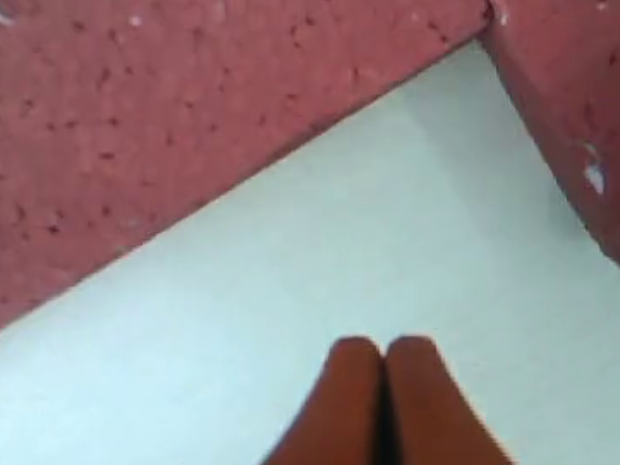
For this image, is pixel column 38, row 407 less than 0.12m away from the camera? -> No.
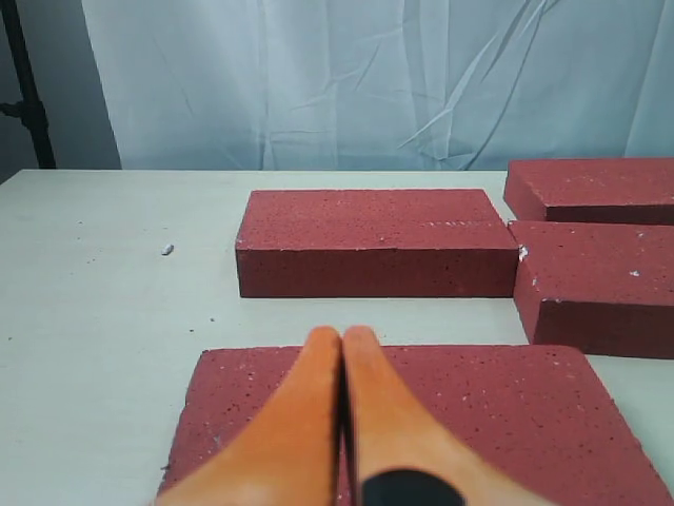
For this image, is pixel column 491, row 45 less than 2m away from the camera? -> Yes.
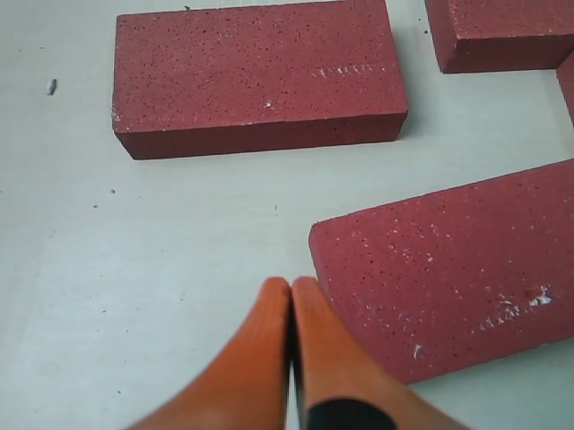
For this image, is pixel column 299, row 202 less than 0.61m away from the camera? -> Yes.
